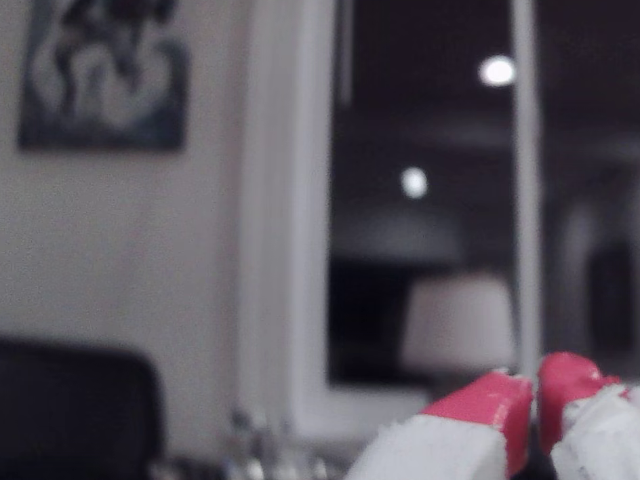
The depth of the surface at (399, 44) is 105.5 centimeters.
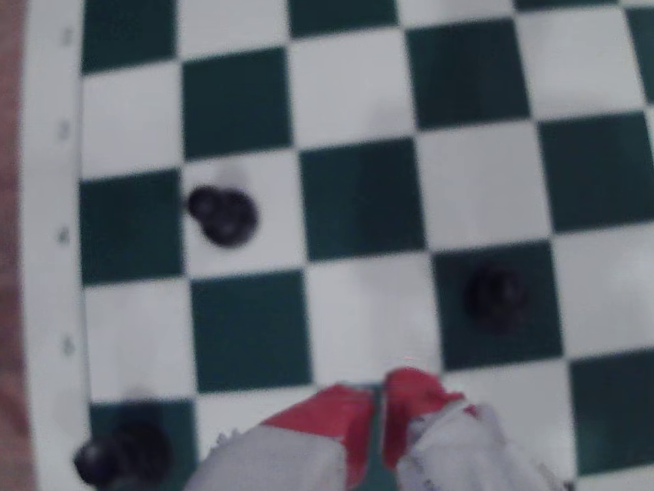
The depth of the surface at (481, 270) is 24.6 centimeters.
